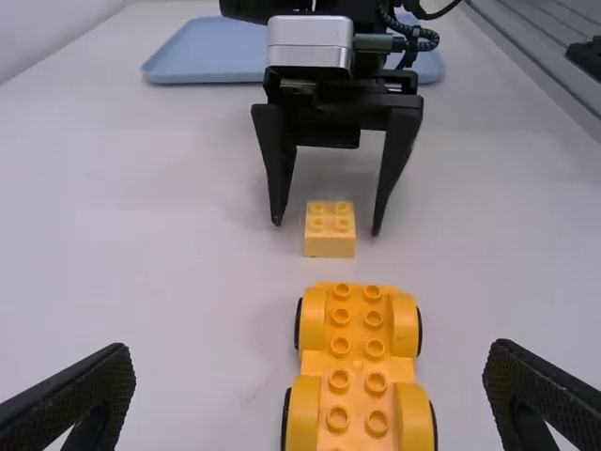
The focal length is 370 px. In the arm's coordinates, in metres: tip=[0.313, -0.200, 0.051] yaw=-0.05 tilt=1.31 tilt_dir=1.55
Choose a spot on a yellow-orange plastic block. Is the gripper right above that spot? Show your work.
Yellow-orange plastic block: pixel (331, 237)
Spot straight below the gripper: (323, 446)
Gap right in the picture: about 0.008 m
Gap up in the picture: about 0.122 m
Picture right, in the arm's axes = (cos(yaw), sin(yaw)) = (cos(-0.05), sin(-0.05)) = (0.999, -0.050)
Picture up, in the arm's axes = (-sin(yaw), cos(yaw)) = (0.050, 0.999)
Move = gap right * picture right + gap up * picture up = 0.008 * (0.999, -0.050) + 0.122 * (0.050, 0.999) = (0.014, 0.121) m
New position = tip + move = (0.313, -0.200) + (0.014, 0.121) = (0.327, -0.079) m
Length of the move = sqrt(0.014^2 + 0.121^2) = 0.122 m
Lined up (within 0.02 m)? 0.122 >= 0.02, so no
